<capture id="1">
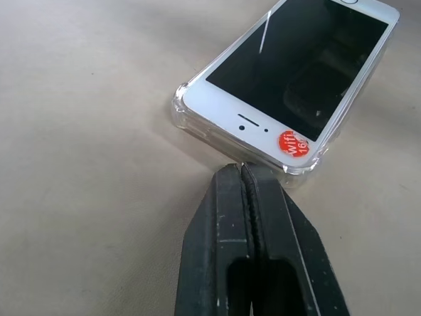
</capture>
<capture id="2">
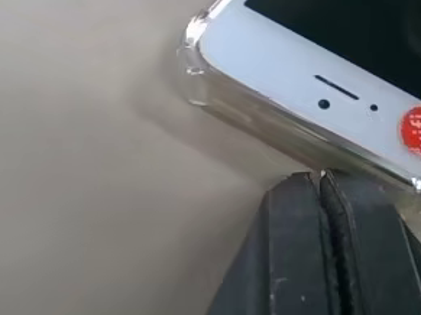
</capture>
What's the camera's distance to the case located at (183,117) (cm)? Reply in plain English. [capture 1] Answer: Around 11.1 cm.
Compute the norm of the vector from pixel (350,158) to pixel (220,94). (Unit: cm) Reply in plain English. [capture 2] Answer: It comes to 2.7 cm.
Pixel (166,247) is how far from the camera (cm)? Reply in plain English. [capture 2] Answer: About 9.7 cm.
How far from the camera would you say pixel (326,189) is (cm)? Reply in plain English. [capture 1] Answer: Around 10.6 cm.
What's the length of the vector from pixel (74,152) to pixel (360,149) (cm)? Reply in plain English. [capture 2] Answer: Roughly 5.2 cm.
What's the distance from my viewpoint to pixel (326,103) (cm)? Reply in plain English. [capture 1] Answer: 11.6 cm from the camera.
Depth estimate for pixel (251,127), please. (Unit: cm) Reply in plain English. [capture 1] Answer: Estimated at 10.6 cm.
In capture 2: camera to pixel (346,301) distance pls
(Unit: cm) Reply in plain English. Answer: Roughly 6.1 cm from the viewpoint.
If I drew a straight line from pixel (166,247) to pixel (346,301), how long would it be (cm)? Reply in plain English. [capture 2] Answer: Looks like 4.2 cm.
